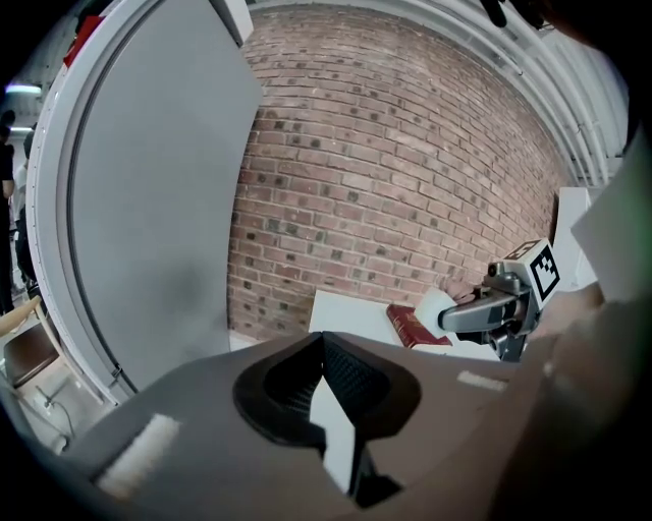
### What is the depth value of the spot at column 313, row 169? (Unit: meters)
0.541

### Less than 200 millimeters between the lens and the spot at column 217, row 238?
no

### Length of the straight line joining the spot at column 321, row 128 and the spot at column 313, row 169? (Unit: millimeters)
177

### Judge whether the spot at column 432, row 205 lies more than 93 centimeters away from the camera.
no

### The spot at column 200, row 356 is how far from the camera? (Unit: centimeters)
44.6

